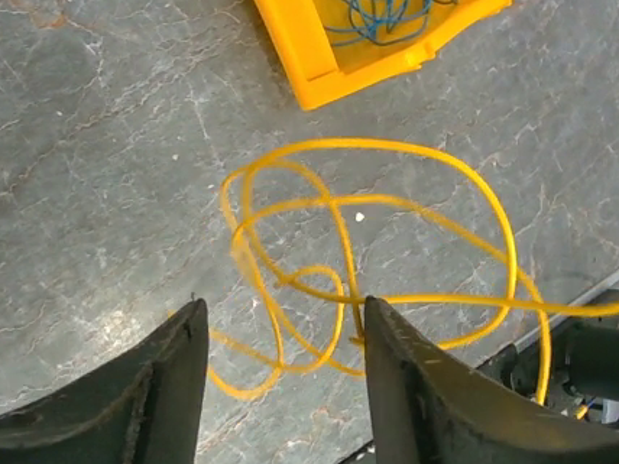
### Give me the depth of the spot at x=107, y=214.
It's 0.286 meters away.

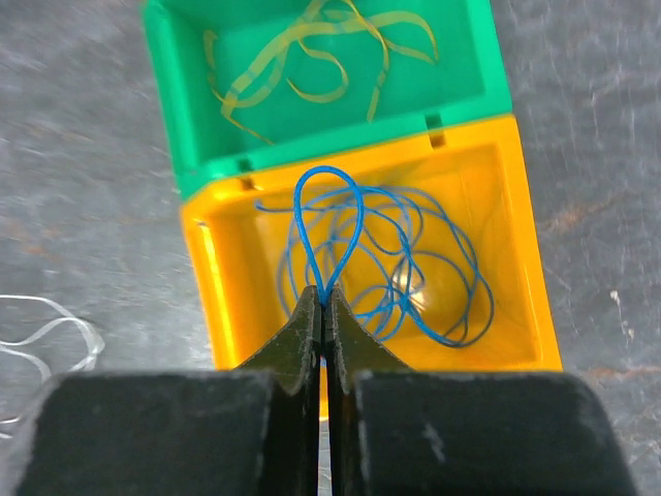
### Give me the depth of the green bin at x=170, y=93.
It's 0.225 meters away.

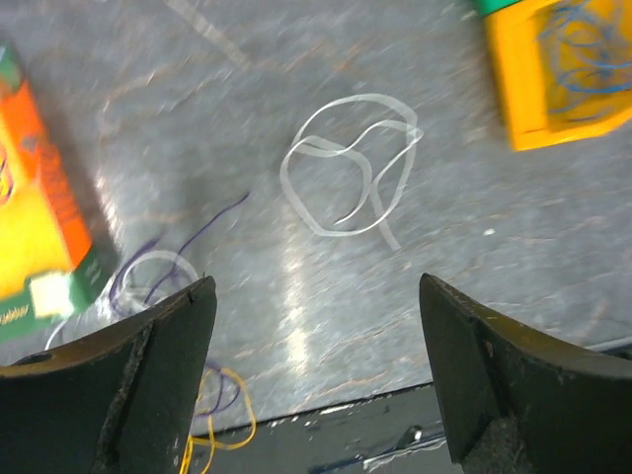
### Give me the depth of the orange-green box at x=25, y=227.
It's 0.198 meters away.

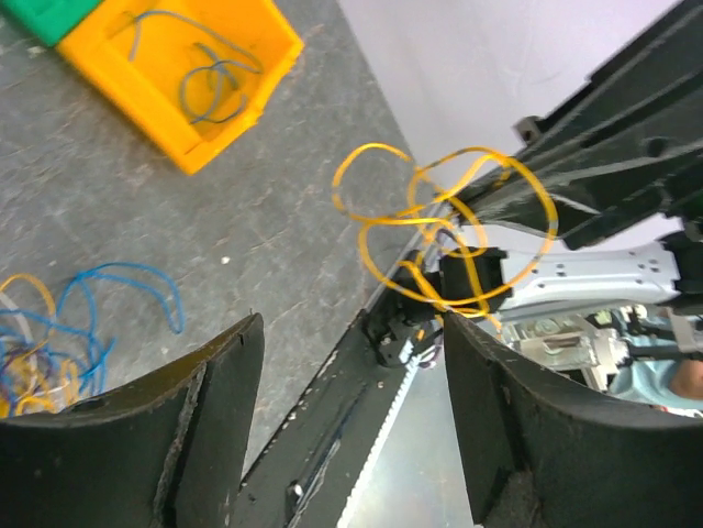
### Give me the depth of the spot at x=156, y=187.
It's 0.352 meters away.

